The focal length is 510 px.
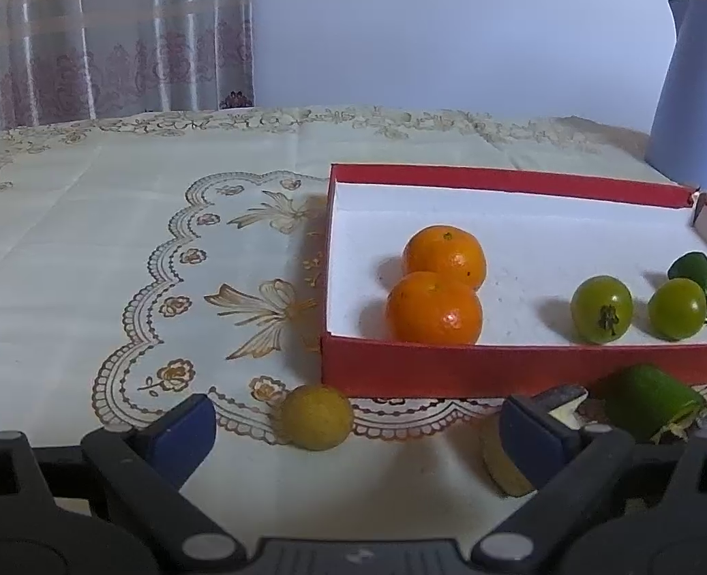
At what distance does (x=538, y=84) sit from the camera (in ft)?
3.39

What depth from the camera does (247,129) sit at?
513 millimetres

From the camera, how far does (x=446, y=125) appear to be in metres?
0.56

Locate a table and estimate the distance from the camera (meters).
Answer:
(33, 269), 0.280 meters

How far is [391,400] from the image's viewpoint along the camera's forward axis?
21.0cm

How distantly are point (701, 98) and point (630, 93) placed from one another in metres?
0.64

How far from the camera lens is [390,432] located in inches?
7.71

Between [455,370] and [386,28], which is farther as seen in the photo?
[386,28]

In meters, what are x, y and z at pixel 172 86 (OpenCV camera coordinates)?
(-0.425, -0.468, 1.077)

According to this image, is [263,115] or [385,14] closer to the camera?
[263,115]

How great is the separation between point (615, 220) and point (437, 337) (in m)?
0.24

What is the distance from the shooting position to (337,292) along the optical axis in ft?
0.89

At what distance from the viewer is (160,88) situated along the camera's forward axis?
1.03m

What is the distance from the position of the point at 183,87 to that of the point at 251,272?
39.29 inches

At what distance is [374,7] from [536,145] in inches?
28.71

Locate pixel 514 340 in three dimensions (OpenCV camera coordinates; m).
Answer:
(0.079, 0.026, 0.242)

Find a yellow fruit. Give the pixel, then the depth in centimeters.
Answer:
[317,417], 17.8 centimeters

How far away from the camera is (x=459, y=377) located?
7.89 inches

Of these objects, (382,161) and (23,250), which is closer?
(23,250)
